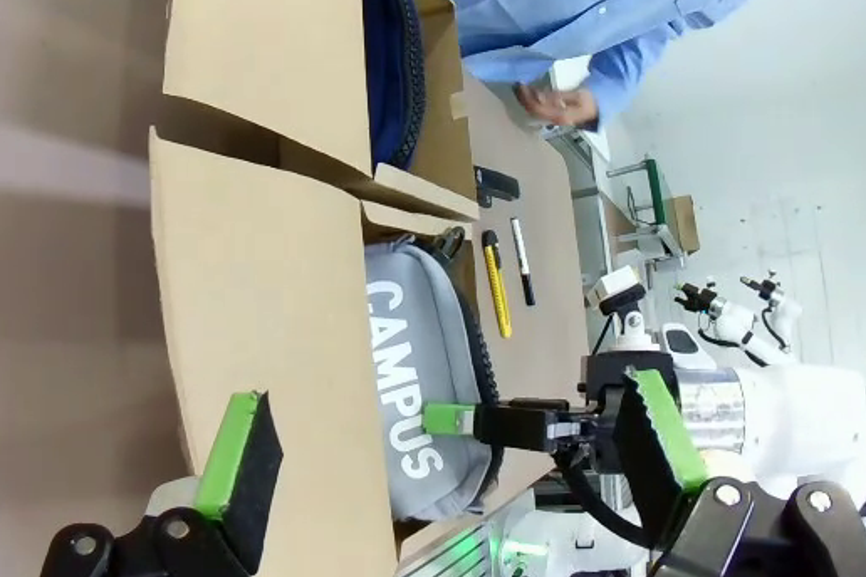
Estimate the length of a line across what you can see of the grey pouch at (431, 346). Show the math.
Physical size ≈ 19.7 cm
Edges: (419, 244), (452, 516)
Size in pixels = √((452 - 419)² + (516 - 244)²) = 274 px
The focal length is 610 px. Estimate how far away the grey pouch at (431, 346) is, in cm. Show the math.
Distance from the camera = focal length × physical size / size in pixels = 610 × 19.7 / 274 = 43.9 cm
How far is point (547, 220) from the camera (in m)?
1.07
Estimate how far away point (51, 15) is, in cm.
29.0
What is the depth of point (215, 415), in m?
0.21
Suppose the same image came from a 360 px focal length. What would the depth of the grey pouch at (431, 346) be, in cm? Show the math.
Distance from the camera = focal length × physical size / size in pixels = 360 × 19.7 / 274 = 25.9 cm
